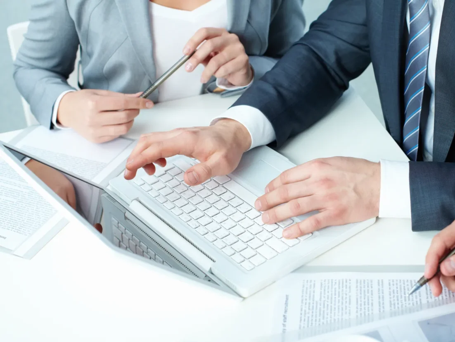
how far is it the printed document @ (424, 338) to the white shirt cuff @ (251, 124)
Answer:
Approximately 457 mm
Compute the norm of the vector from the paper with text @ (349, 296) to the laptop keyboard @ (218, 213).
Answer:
Approximately 220 mm
